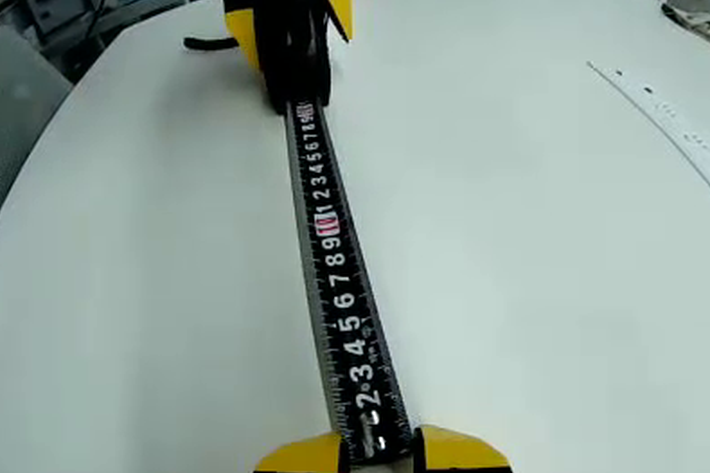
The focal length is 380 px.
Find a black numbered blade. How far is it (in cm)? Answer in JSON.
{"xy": [360, 380], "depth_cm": 12.5}
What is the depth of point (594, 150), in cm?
21.9
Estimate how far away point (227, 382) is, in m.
0.139
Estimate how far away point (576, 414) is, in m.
0.128
